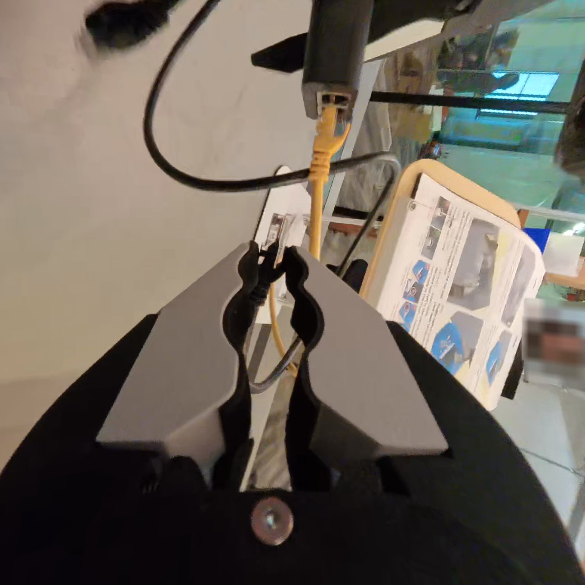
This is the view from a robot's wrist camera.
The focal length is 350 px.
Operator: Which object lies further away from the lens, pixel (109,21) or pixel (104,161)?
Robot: pixel (104,161)
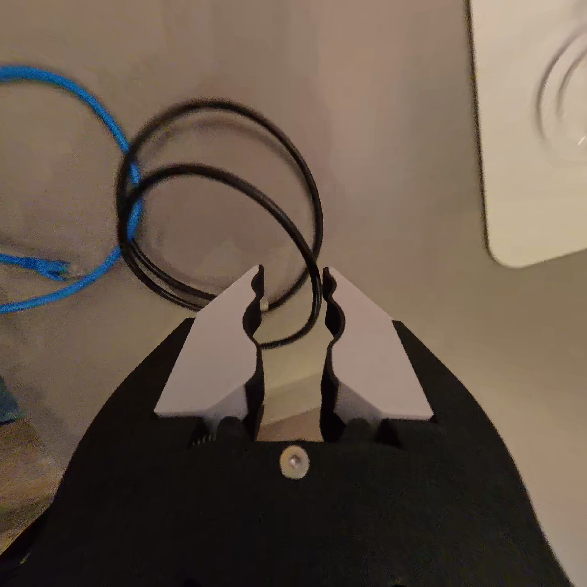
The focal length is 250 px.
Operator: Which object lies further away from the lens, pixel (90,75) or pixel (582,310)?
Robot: pixel (582,310)
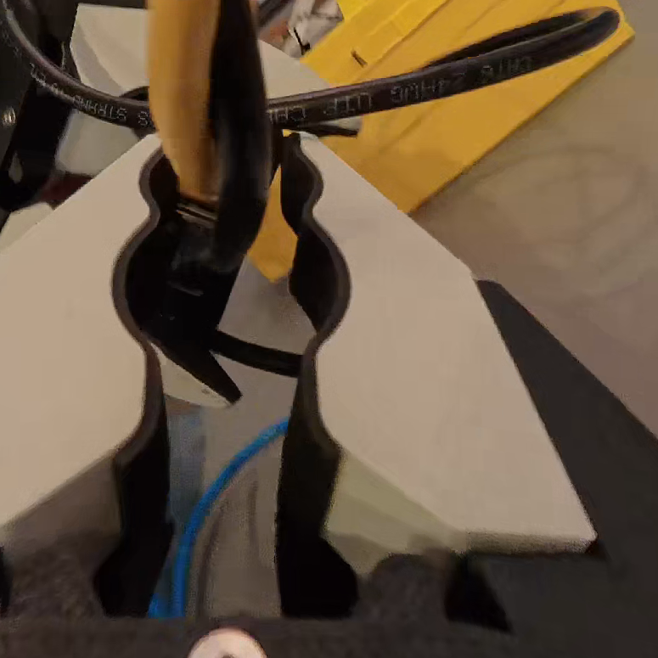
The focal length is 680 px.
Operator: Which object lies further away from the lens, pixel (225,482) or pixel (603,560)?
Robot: pixel (225,482)
